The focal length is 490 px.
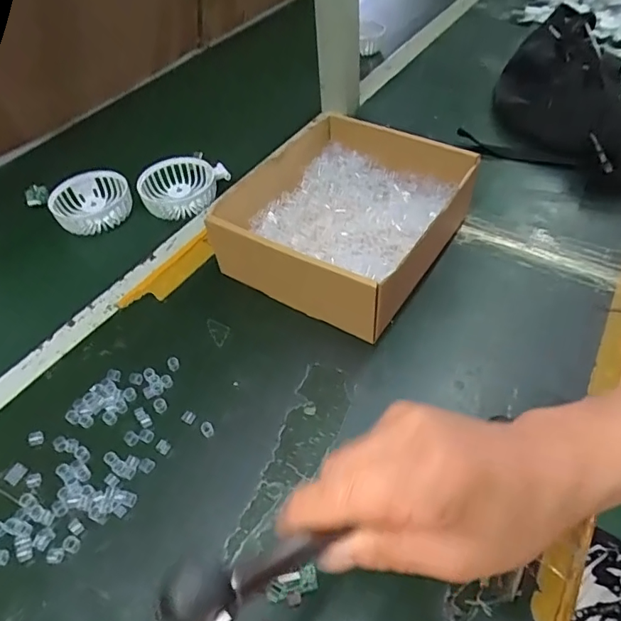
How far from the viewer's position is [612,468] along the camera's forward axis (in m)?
0.225

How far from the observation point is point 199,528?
31.9cm

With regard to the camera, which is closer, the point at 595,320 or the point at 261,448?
the point at 261,448

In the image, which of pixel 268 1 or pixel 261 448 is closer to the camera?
pixel 261 448

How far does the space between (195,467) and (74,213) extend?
1.199ft

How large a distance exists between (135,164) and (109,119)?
0.238 feet

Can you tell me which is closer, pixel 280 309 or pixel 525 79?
pixel 280 309

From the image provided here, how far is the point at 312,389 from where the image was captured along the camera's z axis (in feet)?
1.255

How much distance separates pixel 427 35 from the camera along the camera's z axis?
830mm

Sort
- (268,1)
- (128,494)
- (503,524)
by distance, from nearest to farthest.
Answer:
1. (503,524)
2. (128,494)
3. (268,1)

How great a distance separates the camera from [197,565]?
304 mm

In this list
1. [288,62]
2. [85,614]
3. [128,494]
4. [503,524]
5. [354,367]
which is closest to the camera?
[503,524]

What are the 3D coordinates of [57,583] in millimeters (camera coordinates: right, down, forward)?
(-154, 166, 299)

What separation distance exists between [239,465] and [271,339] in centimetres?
11.4

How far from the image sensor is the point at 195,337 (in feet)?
1.391

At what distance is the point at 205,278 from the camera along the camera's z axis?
0.470 meters

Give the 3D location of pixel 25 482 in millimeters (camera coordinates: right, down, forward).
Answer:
(-198, 119, 340)

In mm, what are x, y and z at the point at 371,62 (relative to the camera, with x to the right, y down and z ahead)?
(102, -411, 811)

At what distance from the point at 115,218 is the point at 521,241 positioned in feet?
1.452

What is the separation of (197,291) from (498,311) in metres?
0.275

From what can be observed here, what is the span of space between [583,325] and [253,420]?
0.953 ft

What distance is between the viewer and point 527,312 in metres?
0.432

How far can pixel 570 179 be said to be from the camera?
21.24 inches
